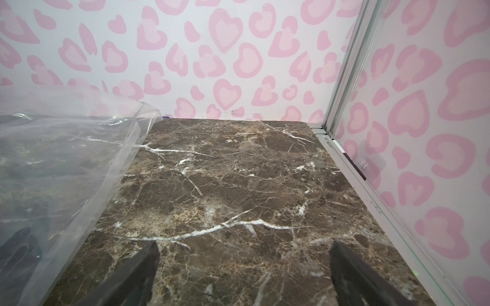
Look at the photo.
**Is the bag @ (53, 159) located at the right of the gripper, in this picture? Return JSON.**
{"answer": false}

**How far forward, along the gripper's axis, is the bag @ (53, 159) from the tips of the jaws, in inches? Return JSON.**
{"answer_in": 8.0}

